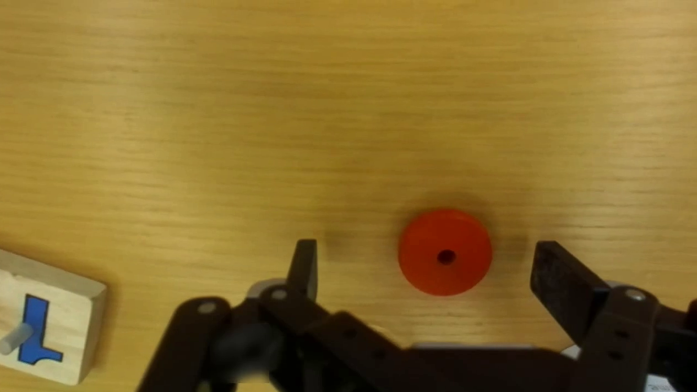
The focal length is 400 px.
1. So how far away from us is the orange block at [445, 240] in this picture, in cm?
15.9 centimeters
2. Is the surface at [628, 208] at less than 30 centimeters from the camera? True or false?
true
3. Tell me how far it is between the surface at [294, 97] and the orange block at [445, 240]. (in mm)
80 millimeters
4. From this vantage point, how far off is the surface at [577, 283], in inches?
5.0 inches
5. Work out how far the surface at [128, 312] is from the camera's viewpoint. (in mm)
190 millimeters
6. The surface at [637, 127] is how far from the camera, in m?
0.149 meters
